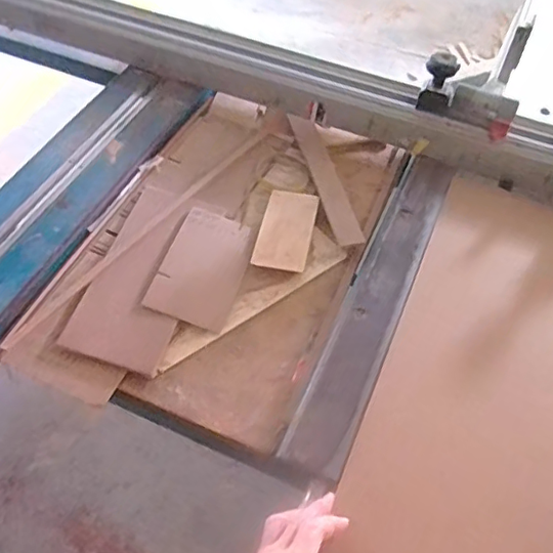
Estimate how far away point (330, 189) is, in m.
0.885
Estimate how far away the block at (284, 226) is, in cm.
81.9
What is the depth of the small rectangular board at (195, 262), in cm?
77.7
